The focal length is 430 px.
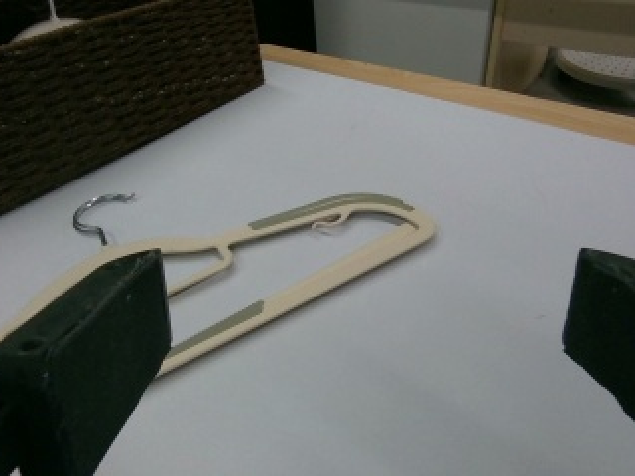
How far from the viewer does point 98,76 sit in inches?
15.52

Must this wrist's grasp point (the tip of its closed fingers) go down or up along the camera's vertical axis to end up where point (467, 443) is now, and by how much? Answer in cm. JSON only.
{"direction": "down", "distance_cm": 8.9}

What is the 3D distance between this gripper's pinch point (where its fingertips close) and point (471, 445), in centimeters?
13.8

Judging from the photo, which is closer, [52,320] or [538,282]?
[52,320]

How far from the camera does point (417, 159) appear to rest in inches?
14.94

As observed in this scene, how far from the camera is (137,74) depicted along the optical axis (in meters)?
0.419

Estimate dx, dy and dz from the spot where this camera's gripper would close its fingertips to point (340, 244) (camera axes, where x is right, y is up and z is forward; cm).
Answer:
(0.5, 0.1, 19.8)

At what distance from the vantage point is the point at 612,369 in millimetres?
80

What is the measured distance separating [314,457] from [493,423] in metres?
0.087

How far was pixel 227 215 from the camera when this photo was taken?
35.1 cm

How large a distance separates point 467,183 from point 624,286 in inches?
11.13

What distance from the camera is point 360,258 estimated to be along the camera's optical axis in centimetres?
29.4

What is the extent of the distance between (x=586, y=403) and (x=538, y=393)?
0.070 ft

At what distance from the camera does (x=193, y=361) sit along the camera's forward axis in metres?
0.250

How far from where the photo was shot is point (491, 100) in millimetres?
488

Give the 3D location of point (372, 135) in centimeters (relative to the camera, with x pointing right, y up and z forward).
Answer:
(5.4, 10.0, 42.0)

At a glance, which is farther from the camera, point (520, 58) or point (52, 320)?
point (520, 58)

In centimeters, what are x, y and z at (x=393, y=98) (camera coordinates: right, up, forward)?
(8.5, 15.5, 47.6)

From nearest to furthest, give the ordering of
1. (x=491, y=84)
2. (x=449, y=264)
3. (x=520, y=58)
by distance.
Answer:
(x=449, y=264) < (x=491, y=84) < (x=520, y=58)

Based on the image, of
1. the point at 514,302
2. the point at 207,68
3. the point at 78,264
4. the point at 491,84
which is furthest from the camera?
the point at 491,84

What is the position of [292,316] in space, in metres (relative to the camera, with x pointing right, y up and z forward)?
(-0.015, -0.048, 0.266)

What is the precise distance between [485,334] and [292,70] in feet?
1.474

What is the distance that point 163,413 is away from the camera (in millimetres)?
228

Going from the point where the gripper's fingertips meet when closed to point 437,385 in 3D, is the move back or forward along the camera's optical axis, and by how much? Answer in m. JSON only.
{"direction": "forward", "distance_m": 0.109}

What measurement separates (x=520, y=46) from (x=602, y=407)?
1.638m

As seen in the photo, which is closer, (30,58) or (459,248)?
(459,248)

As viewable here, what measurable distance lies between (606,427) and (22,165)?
17.95 inches
